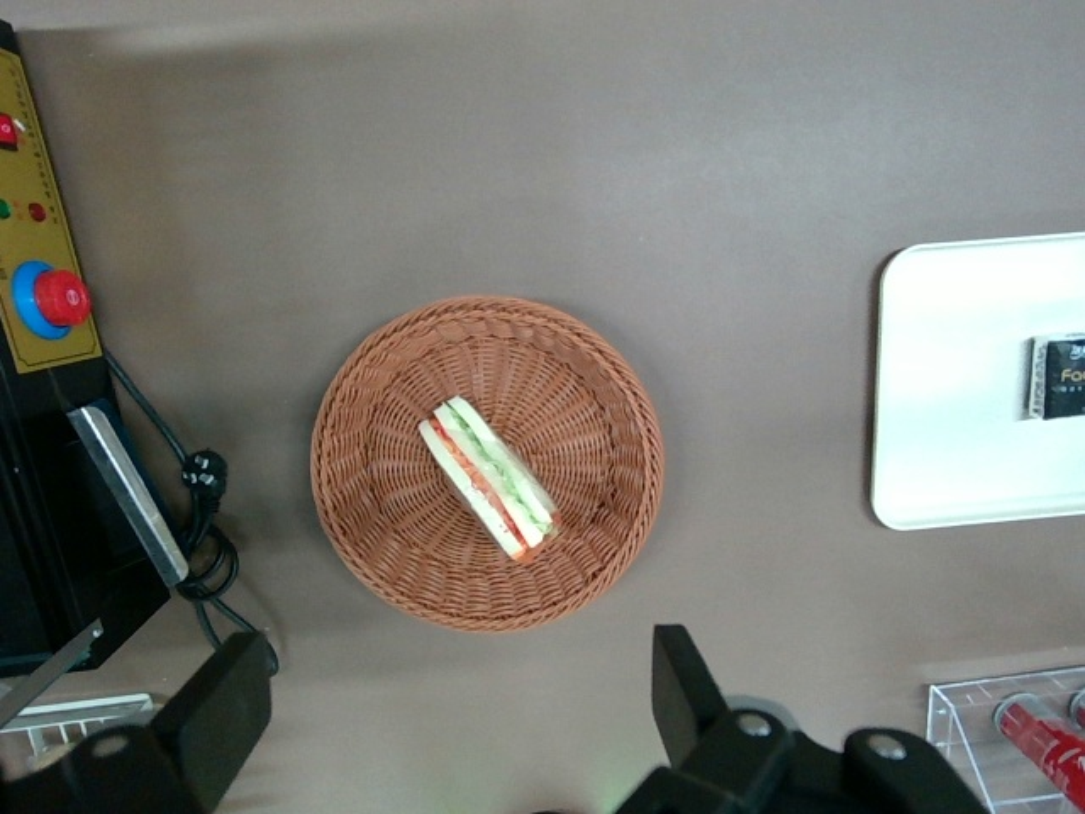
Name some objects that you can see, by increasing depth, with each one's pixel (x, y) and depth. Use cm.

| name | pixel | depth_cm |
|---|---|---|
| black yellow control box | [70, 557] | 48.7 |
| round brown wicker basket | [565, 401] | 58.1 |
| white rectangular tray | [957, 443] | 62.0 |
| red can | [1045, 738] | 64.4 |
| white rectangular tray | [960, 714] | 69.2 |

